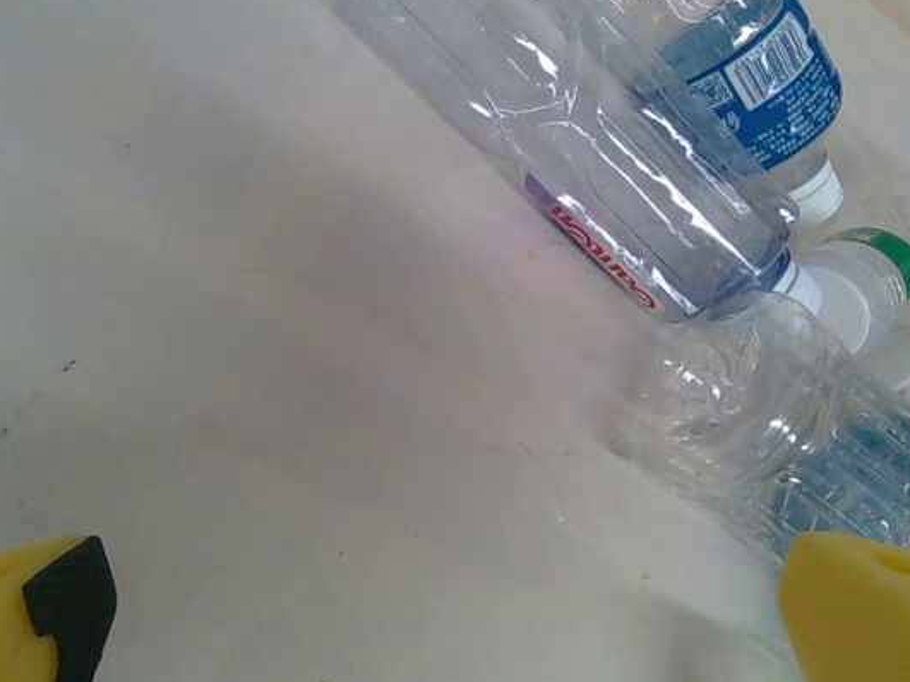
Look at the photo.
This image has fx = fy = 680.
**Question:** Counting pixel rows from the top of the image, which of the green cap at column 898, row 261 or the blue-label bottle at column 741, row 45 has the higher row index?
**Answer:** The green cap

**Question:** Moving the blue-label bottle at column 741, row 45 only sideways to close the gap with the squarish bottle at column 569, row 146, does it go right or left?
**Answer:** Left

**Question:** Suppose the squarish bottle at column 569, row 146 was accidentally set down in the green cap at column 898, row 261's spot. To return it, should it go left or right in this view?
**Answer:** Left

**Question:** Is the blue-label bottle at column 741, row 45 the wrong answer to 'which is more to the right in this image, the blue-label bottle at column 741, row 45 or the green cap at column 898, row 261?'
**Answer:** Yes

